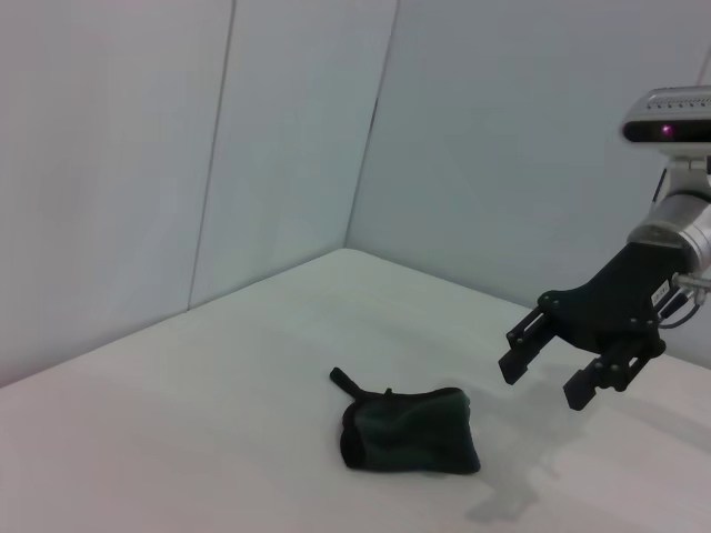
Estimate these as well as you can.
In this image, the depth of the spot at [410, 342] is roughly 29.4 inches.
Of the lumpy wad located at [410, 431] and the spot at [154, 318], the shallower in depth is the lumpy wad located at [410, 431].
The camera depth at the spot at [104, 156] is 20.7 inches.
The camera sees the spot at [651, 456] at a depth of 24.7 inches.
The z-distance from the camera to the spot at [174, 123] is 23.0 inches.
